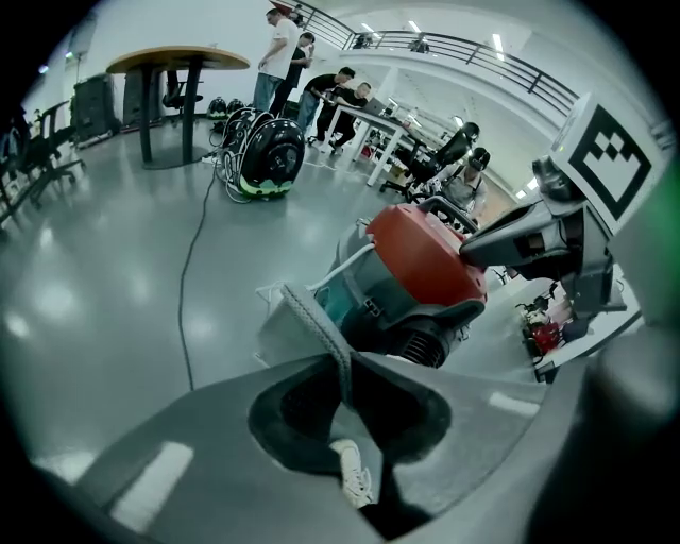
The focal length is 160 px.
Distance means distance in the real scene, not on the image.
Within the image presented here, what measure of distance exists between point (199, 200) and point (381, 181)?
2306 mm

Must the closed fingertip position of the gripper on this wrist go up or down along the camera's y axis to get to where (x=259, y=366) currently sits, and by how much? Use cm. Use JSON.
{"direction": "down", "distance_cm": 19.2}

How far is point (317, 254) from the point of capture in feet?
2.260

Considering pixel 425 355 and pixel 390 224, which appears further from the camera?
pixel 390 224

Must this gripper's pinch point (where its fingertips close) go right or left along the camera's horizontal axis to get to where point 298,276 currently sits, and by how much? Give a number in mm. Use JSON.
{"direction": "left", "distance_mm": 169}

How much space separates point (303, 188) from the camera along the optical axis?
1.036 m

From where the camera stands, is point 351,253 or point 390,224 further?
point 351,253

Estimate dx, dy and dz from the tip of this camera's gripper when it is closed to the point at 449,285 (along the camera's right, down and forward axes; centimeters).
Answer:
(10.7, -4.0, 4.1)

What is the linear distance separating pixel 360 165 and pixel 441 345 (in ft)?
9.595

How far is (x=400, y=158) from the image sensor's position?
1.542m

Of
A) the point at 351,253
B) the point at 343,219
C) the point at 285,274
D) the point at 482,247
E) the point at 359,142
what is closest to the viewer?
the point at 482,247

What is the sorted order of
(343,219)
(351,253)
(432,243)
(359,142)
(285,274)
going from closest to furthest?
(432,243) < (351,253) < (285,274) < (343,219) < (359,142)

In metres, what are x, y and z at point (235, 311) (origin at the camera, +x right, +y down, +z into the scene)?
(-0.313, 0.116, 0.416)

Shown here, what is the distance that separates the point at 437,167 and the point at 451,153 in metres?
0.219

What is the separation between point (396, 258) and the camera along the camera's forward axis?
0.180 meters

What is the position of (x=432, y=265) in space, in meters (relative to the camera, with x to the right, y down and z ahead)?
(0.097, -0.008, 0.157)

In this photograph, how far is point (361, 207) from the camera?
47.26 inches

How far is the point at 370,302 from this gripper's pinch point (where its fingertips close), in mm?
94

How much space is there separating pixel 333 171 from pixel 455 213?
67.20 inches

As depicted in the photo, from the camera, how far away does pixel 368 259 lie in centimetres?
20.5

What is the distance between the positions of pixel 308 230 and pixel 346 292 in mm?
616

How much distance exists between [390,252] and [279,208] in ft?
2.568

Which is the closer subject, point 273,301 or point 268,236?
point 273,301

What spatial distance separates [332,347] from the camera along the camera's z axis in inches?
3.67

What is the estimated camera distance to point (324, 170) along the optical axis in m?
1.467

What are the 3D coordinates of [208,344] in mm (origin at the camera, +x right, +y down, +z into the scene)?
(-352, 192, 332)

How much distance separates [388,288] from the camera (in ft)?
0.625
